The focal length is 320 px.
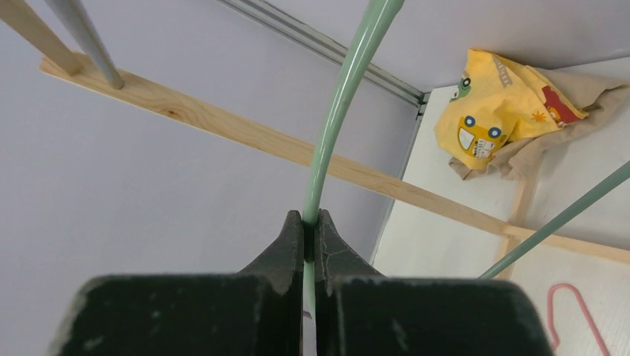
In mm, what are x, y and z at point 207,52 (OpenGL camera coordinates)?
(-208, 250, -630)

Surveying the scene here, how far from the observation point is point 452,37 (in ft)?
1.81

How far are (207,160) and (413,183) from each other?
1.487ft

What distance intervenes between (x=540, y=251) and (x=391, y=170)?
421 millimetres

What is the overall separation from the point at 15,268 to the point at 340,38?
74.9 centimetres

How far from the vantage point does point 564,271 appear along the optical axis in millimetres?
432

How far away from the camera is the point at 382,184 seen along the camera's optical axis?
36.8cm

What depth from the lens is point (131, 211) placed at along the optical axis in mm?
615

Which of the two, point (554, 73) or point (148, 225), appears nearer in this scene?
point (554, 73)

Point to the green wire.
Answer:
(344, 104)

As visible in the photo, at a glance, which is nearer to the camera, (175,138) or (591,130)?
(591,130)

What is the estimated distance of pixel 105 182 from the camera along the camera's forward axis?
591 millimetres

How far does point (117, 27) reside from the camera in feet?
1.86

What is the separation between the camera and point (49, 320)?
58.9cm

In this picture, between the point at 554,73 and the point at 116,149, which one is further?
the point at 116,149

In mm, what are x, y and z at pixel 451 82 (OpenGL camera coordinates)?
(307, 215, -712)

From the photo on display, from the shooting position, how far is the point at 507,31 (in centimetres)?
48.4

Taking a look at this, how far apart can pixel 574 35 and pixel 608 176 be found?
20.2 centimetres
